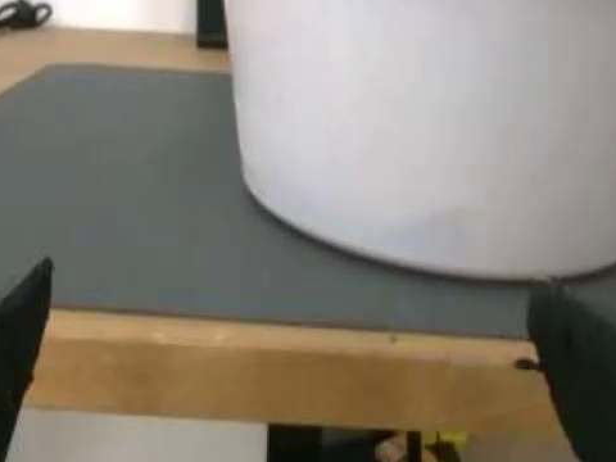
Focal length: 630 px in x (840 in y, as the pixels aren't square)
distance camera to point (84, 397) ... 8 inches
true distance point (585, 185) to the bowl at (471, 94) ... 2 inches
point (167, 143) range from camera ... 15 inches
